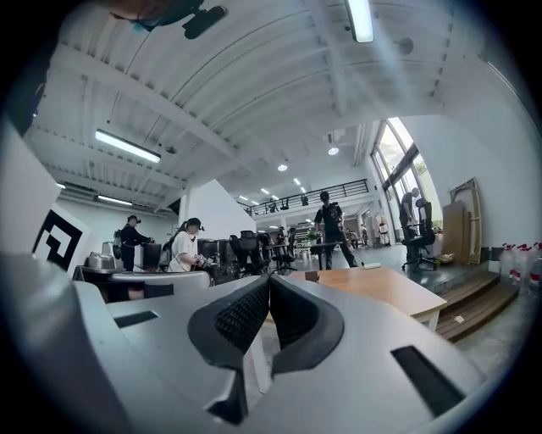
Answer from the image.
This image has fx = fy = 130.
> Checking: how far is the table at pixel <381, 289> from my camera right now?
approximately 1.8 feet
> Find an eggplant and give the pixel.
No eggplant in view, so I can't say.
